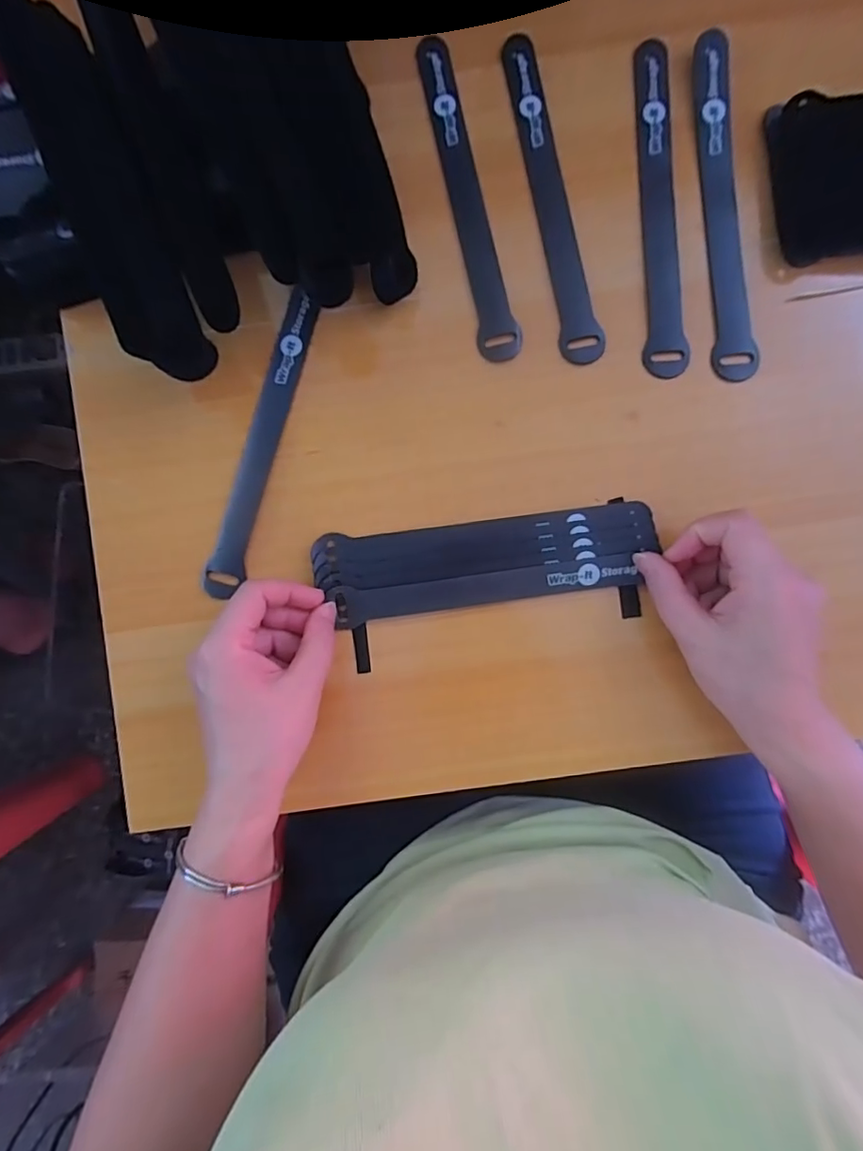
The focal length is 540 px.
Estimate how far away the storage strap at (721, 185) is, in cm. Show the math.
Edges: (712, 28), (736, 383)
Actual span ~ 21.5 cm
Span in the image = sqrt((736 - 712)**2 + (383 - 28)**2) = 356 px
Depth = focal length * actual span / span in the image = 540 * 21.5 / 356 = 32.6 cm
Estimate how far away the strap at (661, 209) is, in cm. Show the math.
Edges: (656, 40), (665, 379)
Actual span ~ 20.6 cm
Span in the image = sqrt((665 - 656)**2 + (379 - 40)**2) = 339 px
Depth = focal length * actual span / span in the image = 540 * 20.6 / 339 = 32.8 cm
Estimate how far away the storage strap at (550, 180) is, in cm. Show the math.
Edges: (518, 33), (587, 365)
Actual span ~ 20.8 cm
Span in the image = sqrt((587 - 518)**2 + (365 - 33)**2) = 339 px
Depth = focal length * actual span / span in the image = 540 * 20.8 / 339 = 33.1 cm
